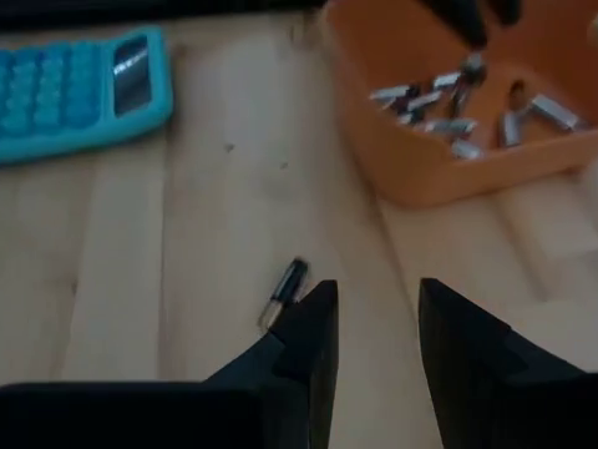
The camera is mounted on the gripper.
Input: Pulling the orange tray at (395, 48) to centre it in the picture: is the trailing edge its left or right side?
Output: right
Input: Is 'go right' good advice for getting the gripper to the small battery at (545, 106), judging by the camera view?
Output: yes
